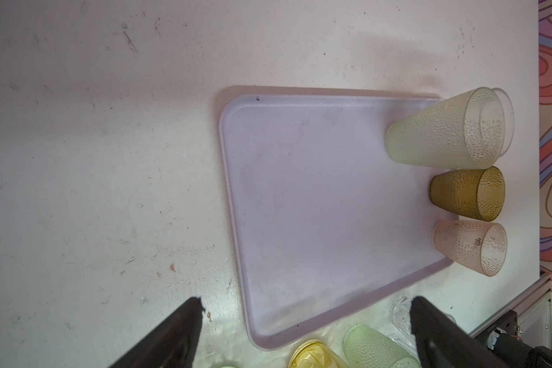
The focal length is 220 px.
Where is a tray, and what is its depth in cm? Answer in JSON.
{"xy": [335, 216], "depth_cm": 28.7}
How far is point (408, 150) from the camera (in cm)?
28.4
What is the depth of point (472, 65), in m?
0.404
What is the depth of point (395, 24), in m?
0.317
